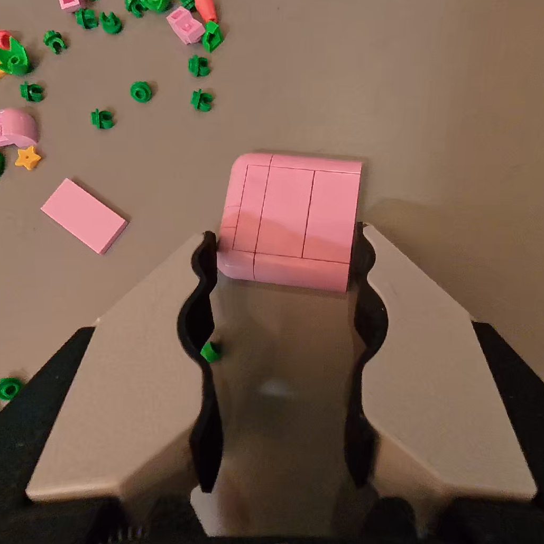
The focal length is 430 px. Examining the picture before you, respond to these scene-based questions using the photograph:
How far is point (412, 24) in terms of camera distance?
0.17 metres

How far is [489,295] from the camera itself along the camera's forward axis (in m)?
0.14

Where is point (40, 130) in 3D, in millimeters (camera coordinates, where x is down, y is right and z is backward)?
(-58, -95, -182)

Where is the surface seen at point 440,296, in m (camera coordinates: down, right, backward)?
(0.006, 0.041, -0.101)

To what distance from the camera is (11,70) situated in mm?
186

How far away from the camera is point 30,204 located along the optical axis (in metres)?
0.17

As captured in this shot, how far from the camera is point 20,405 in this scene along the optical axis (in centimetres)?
7.7

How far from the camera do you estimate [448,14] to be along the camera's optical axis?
0.17 m

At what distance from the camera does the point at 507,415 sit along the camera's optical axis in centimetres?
7.2

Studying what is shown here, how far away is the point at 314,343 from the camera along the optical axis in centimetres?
14.5

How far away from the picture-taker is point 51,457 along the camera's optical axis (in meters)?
0.07

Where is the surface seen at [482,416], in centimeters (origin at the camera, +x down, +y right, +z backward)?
(2.5, 3.7, -7.2)
